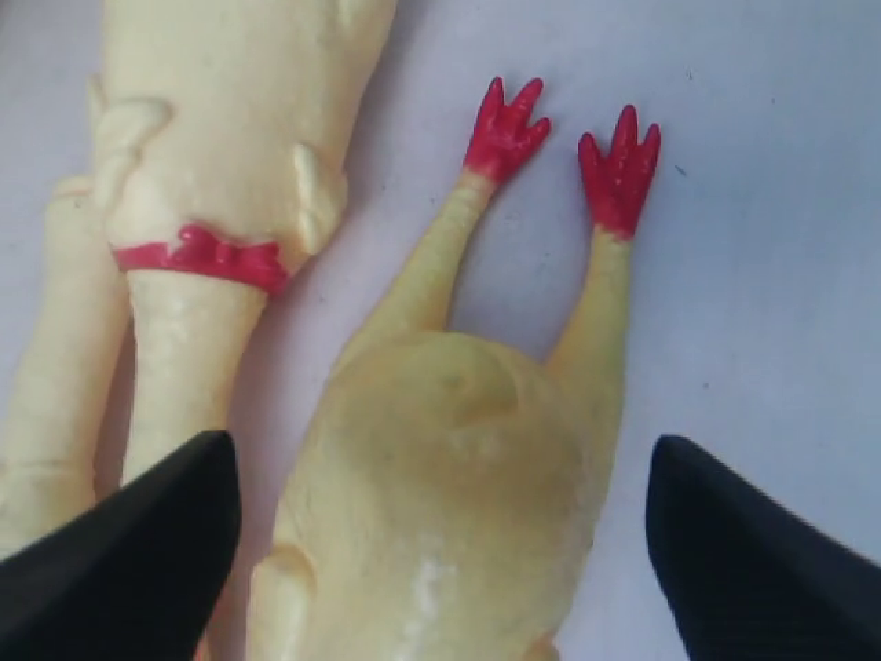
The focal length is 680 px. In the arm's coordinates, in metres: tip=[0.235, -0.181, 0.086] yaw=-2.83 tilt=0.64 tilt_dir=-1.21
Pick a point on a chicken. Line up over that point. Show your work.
Chicken: pixel (448, 485)
Spot straight below the gripper: (451, 482)
Gap right in the image ≈ 0.000 m
Gap up in the image ≈ -0.001 m
Image right, in the arm's axes = (cos(yaw), sin(yaw)) = (cos(-2.83), sin(-2.83)) = (-0.952, -0.307)
Image up, in the arm's axes = (-sin(yaw), cos(yaw)) = (0.307, -0.952)
Move = gap right × image right + gap up × image up = 0.000 × (-0.952, -0.307) + (-0.001) × (0.307, -0.952) = (0.000, 0.001) m
Target = tip + move = (0.235, -0.181) + (0.000, 0.001) = (0.235, -0.180) m
Distance to move = √(0.000² + 0.001²) = 0.001 m
Lined up already (within 0.02 m)? 0.001 < 0.02, so yes
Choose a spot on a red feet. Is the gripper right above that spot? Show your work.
Red feet: pixel (620, 178)
Spot straight below the gripper: (451, 482)
Gap right in the image ≈ 0.057 m
Gap up in the image ≈ 0.101 m
Image right, in the arm's axes = (cos(yaw), sin(yaw)) = (cos(-2.83), sin(-2.83)) = (-0.952, -0.307)
Image up, in the arm's axes = (-sin(yaw), cos(yaw)) = (0.307, -0.952)
Move = gap right × image right + gap up × image up = 0.057 × (-0.952, -0.307) + 0.101 × (0.307, -0.952) = (-0.023, -0.114) m
Target = tip + move = (0.235, -0.181) + (-0.023, -0.114) = (0.212, -0.295) m
Distance to move = √((-0.023)² + (-0.114)²) = 0.116 m
Lined up (within 0.02 m)? 0.116 ≥ 0.02, so no
